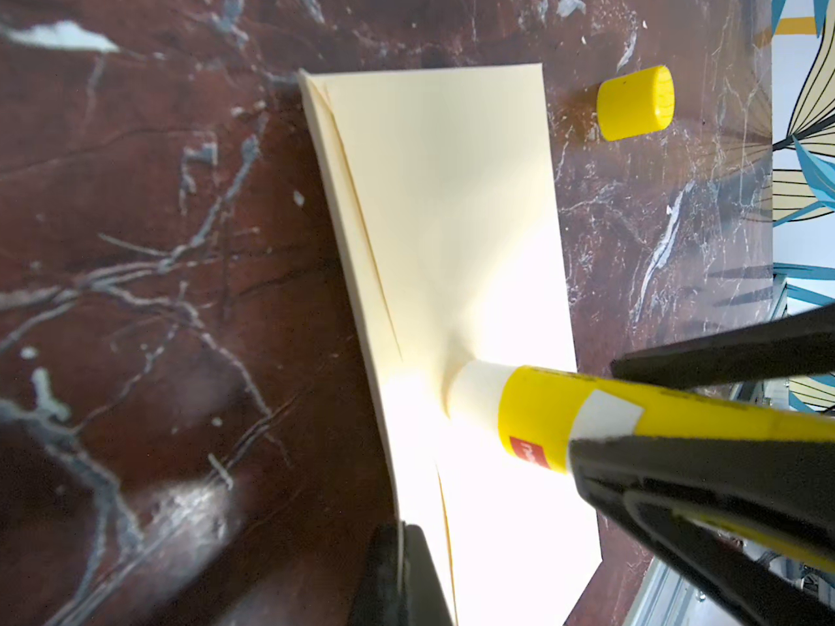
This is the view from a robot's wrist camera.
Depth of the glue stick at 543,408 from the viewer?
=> Roughly 109 mm
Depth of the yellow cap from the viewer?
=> Roughly 189 mm
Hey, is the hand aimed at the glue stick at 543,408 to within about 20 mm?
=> No
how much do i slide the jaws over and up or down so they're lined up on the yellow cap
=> Right 105 mm; up 74 mm
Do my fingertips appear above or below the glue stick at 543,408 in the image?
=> Below
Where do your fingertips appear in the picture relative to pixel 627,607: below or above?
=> Above
